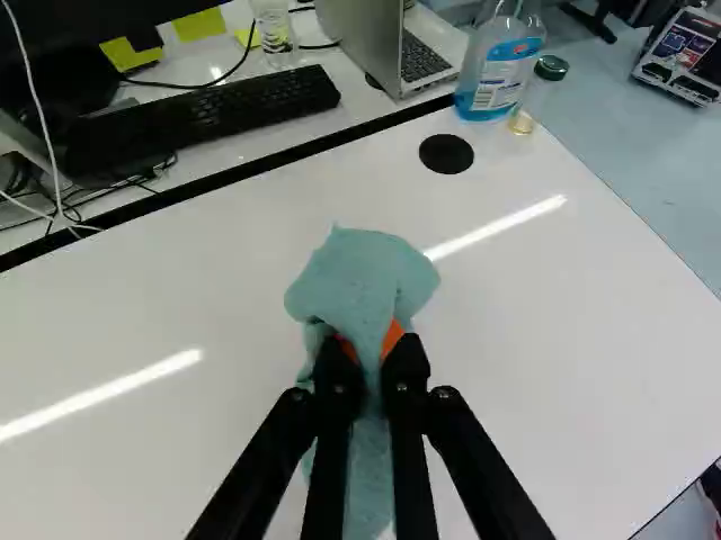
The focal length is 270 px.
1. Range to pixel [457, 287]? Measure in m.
0.346 m
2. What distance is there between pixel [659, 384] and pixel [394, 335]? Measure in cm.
37.1 cm
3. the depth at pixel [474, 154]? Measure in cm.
43.9 cm
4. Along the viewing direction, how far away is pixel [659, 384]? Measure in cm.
29.7 cm
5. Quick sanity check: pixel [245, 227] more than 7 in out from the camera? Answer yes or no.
yes
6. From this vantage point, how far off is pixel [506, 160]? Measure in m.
0.435 m
